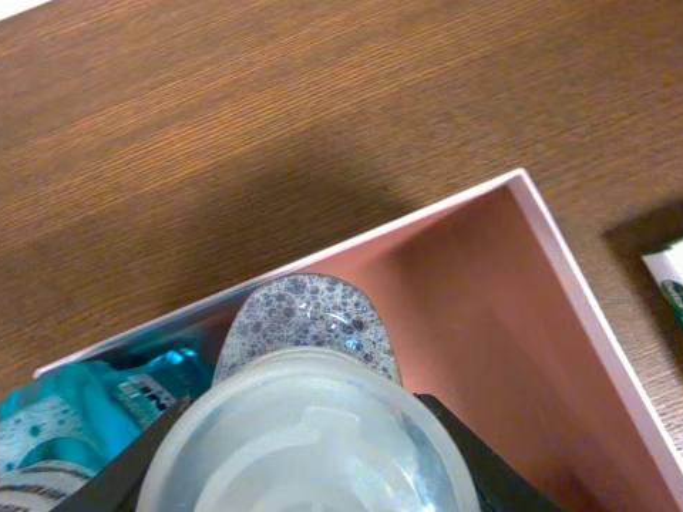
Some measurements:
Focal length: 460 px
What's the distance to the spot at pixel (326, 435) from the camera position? About 71 mm.
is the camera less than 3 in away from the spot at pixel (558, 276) no
